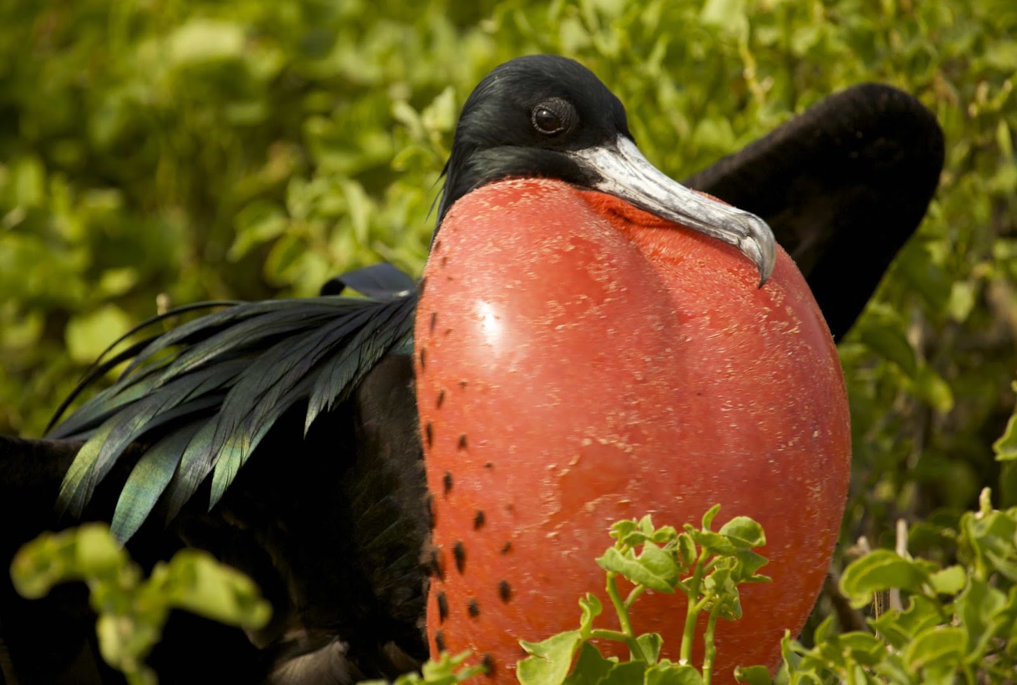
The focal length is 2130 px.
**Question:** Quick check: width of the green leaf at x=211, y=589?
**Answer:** Edge to edge, the green leaf at x=211, y=589 spans 0.021 meters.

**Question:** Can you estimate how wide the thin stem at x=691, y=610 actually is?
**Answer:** The real-world width of the thin stem at x=691, y=610 is close to 0.005 meters.

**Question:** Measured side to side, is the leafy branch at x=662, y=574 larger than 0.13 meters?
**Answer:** no

